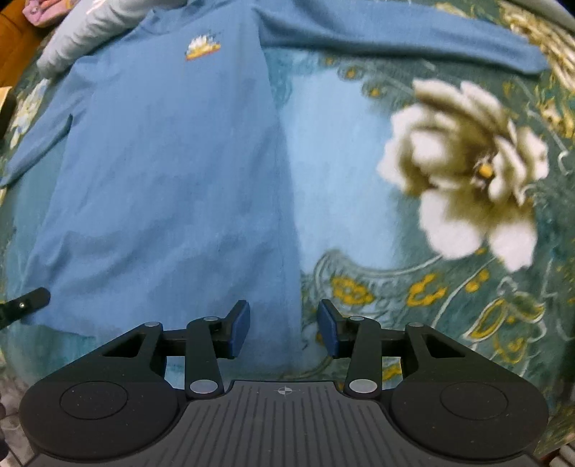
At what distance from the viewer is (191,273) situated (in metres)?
0.183

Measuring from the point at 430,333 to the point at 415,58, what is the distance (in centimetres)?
23.6

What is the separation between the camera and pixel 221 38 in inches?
8.87

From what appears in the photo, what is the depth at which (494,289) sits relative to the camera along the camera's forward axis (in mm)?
143

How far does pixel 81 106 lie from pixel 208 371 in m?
0.409

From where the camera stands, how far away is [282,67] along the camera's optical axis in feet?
0.671

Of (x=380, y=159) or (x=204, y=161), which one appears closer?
(x=380, y=159)

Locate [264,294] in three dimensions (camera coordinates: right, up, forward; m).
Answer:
(-0.013, -0.031, 0.173)

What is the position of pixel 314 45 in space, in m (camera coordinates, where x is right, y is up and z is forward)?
(0.028, 0.186, 0.198)

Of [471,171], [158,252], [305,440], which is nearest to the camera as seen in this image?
[305,440]

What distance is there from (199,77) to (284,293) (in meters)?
0.221

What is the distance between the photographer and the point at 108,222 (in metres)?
0.212

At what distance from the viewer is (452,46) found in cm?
16.2

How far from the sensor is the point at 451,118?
16.5 centimetres

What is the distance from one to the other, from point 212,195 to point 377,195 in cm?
11.9

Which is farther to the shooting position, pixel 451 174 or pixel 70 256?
pixel 70 256

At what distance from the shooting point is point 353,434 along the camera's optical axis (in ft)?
0.138

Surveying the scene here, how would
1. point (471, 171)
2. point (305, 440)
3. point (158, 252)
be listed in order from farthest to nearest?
point (158, 252)
point (471, 171)
point (305, 440)

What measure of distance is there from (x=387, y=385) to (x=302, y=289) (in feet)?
0.275

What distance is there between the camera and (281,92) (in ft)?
0.657

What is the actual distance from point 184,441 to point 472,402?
0.062m

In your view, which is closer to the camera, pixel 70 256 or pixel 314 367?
pixel 314 367

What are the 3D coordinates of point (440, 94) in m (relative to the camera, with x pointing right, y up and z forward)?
(0.130, 0.126, 0.169)
